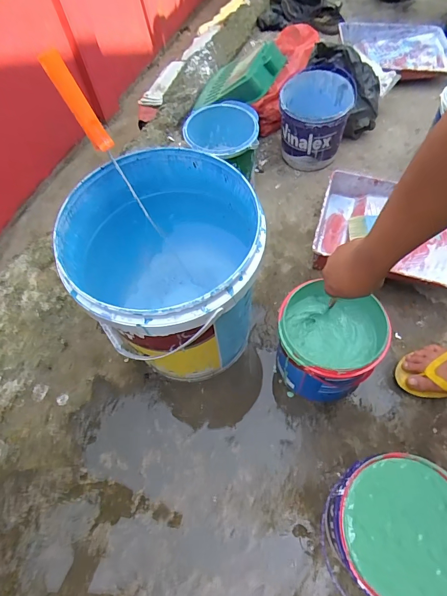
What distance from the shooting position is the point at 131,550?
652mm

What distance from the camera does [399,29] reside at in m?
1.315

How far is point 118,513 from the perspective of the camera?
27.01 inches

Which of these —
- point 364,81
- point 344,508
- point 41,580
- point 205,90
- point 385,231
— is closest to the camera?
point 385,231

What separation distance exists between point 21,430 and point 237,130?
923 millimetres

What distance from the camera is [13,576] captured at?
64.5cm

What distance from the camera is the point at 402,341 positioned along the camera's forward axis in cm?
81.2

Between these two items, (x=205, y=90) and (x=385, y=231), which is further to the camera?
(x=205, y=90)

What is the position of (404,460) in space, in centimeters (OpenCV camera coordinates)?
(25.0, 22.5, 51.4)

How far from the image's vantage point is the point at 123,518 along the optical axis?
0.680 meters

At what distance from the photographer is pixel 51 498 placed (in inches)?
27.80

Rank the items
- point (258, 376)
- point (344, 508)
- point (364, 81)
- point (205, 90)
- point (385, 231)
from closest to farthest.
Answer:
point (385, 231)
point (344, 508)
point (258, 376)
point (364, 81)
point (205, 90)

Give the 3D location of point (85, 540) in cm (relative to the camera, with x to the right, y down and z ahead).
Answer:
(-24.8, 43.6, 66.7)

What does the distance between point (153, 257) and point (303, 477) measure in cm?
52.0

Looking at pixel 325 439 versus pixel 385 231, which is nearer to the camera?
pixel 385 231

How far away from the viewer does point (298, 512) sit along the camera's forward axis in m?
0.665

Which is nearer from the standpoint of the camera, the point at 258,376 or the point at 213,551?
the point at 213,551

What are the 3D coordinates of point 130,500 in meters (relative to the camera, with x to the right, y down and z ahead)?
(-0.174, 0.379, 0.695)

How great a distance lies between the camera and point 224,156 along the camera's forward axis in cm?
90.3

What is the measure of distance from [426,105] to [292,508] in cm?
122.2

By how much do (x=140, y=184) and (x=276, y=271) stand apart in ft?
1.331

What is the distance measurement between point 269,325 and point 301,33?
0.917 metres

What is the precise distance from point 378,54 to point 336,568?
1525mm
